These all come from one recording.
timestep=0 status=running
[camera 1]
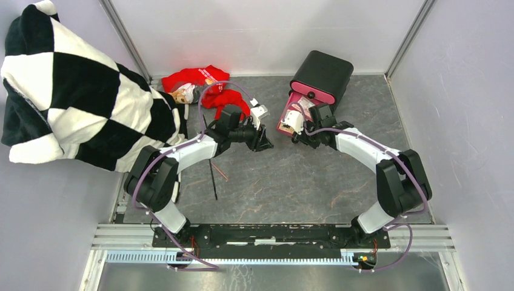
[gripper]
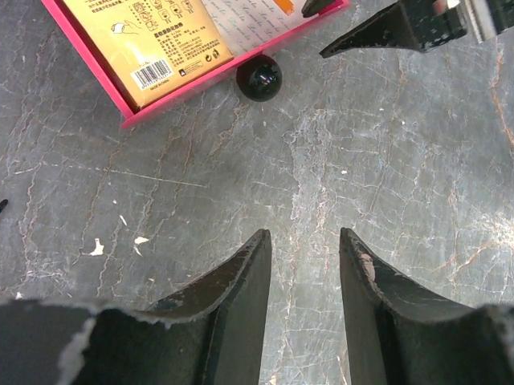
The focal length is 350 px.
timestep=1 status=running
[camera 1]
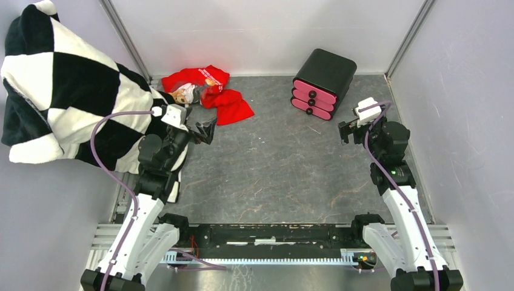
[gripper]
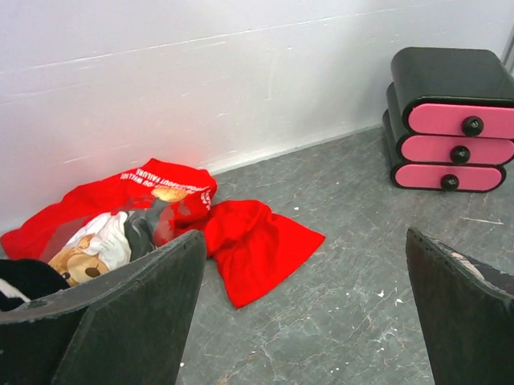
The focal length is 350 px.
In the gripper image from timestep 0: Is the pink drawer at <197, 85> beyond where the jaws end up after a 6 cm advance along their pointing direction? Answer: yes
